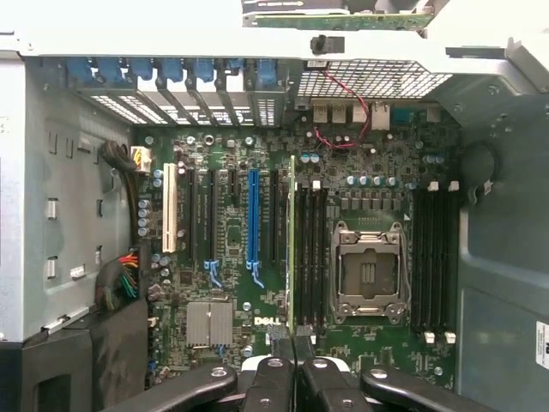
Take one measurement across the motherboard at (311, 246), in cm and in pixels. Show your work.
Actual size ≈ 29.8 cm
Edges: (152, 245), (450, 247)
Apparent size = √((450 − 152)² + (247 − 245)²) = 298 px
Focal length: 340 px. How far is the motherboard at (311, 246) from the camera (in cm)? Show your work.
Distance = focal length × actual size ÷ apparent size = 340 × 29.8 ÷ 298 = 34.0 cm
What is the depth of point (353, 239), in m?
0.334
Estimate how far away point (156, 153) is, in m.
0.338
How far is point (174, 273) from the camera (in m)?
0.338
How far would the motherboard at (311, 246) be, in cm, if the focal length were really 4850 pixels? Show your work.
Distance = focal length × actual size ÷ apparent size = 4850 × 29.8 ÷ 298 = 485.0 cm
